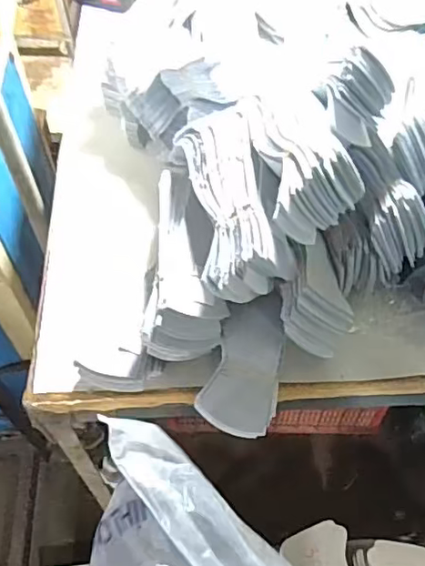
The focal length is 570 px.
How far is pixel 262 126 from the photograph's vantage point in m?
0.687

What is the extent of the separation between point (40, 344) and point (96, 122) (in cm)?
44.3

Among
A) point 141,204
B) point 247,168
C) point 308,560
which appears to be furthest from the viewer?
point 308,560

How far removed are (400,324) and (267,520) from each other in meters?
1.023

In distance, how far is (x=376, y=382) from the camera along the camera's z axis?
675 mm

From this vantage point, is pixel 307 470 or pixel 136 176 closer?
pixel 136 176

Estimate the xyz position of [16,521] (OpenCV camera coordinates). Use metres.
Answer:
(-0.456, 0.562, 1.334)

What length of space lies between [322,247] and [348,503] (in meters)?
1.060

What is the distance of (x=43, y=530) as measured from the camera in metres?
1.408

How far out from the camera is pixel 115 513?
52.4 centimetres

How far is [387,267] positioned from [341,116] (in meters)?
0.181

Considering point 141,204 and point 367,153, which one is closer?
point 367,153

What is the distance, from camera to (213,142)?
2.246 feet

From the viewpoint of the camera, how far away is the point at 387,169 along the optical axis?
2.300 feet

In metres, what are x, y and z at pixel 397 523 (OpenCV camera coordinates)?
(0.502, 0.653, 1.438)

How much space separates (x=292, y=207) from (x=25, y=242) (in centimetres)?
62.9

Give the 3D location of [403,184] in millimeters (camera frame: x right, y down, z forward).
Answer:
(230, -117, 686)

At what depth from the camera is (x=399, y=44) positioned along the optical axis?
3.521ft

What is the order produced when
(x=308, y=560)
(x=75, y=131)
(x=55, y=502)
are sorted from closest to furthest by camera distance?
(x=75, y=131) < (x=308, y=560) < (x=55, y=502)

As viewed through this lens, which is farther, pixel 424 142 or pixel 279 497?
pixel 279 497

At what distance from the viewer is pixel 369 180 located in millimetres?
697

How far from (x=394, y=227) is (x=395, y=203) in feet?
0.086

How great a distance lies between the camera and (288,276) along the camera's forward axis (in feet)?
2.071
